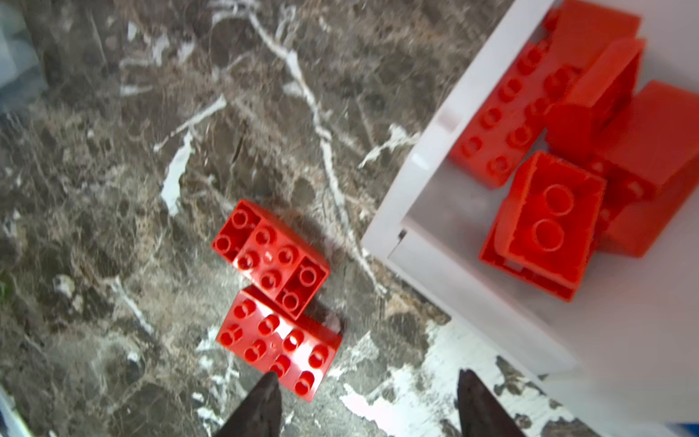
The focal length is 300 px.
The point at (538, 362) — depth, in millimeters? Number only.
132

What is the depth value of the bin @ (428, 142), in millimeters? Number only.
98

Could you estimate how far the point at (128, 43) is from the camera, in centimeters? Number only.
20.2

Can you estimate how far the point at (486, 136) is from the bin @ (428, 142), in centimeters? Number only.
7.1

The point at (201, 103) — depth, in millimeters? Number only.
195

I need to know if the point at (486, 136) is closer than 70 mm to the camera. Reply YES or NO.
NO

